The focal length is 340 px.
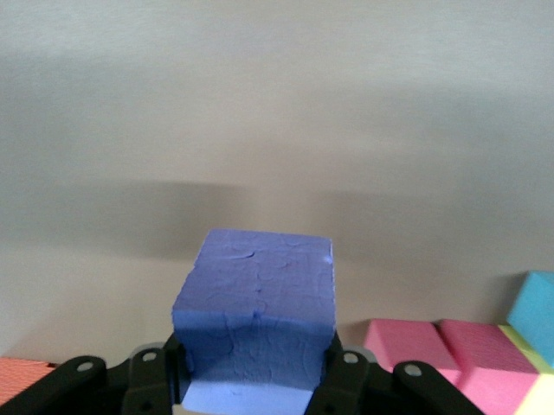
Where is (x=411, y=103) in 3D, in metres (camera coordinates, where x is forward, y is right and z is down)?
(0.249, 0.098, -0.081)

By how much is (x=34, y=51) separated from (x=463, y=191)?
339 millimetres

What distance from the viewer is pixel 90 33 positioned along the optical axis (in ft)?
0.740

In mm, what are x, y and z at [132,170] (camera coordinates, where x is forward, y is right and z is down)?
(264, -116, -32)

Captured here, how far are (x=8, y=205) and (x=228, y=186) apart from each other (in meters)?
0.183

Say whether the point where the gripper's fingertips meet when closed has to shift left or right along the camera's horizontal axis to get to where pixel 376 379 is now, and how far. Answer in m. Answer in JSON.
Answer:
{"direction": "right", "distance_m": 0.042}

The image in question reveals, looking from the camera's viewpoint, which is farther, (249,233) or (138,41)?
(138,41)

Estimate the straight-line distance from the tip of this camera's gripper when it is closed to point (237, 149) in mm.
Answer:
148

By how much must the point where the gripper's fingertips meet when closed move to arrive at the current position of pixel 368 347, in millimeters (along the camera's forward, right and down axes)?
(168, 99, 73)

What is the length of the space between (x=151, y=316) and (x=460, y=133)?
1.040 ft

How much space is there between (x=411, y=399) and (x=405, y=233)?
0.210 meters

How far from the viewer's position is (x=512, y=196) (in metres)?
0.281

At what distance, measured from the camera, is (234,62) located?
23.5 centimetres

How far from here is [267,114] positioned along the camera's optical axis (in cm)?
25.0

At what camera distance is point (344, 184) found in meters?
0.273

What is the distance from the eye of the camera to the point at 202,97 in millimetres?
244

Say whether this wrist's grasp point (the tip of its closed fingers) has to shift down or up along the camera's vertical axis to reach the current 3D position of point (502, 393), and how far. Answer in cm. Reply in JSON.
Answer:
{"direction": "down", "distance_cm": 9.7}

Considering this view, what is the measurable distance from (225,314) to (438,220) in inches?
9.06

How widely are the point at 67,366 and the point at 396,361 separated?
0.835 feet

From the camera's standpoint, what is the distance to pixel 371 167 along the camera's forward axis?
0.879ft

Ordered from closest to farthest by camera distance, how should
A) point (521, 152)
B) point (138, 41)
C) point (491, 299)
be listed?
point (138, 41) → point (521, 152) → point (491, 299)

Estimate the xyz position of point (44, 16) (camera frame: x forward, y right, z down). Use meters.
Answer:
(0.221, -0.156, -0.129)

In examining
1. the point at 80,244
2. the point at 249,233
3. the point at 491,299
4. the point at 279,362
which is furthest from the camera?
the point at 491,299

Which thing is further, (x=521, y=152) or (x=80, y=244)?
(x=80, y=244)

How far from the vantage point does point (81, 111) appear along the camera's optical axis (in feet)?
0.805

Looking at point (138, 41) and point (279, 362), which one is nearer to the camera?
point (279, 362)

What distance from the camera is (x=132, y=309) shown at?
0.319 metres
